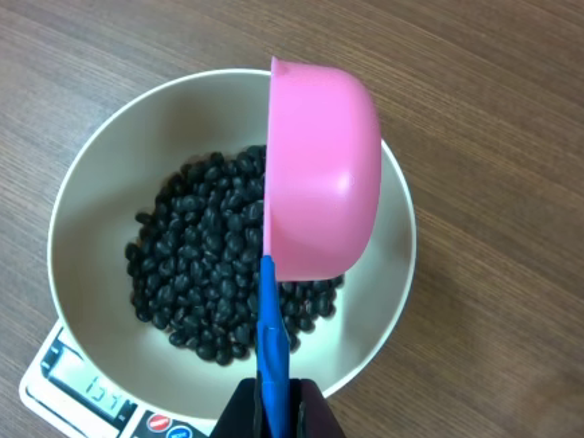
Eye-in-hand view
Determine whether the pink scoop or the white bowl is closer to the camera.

pink scoop

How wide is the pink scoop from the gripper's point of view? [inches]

1.3

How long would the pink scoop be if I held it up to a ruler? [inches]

2.5

